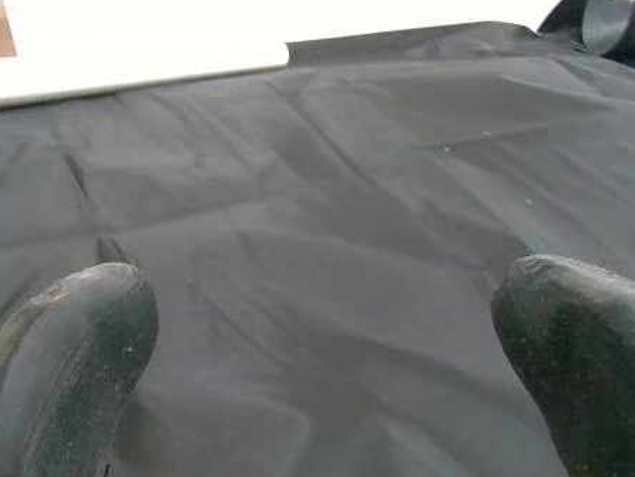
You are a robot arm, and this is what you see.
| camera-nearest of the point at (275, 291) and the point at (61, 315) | The point at (61, 315) |
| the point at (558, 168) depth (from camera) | 41 centimetres |
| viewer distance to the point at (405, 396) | 23 centimetres |
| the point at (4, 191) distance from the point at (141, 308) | 31 centimetres |
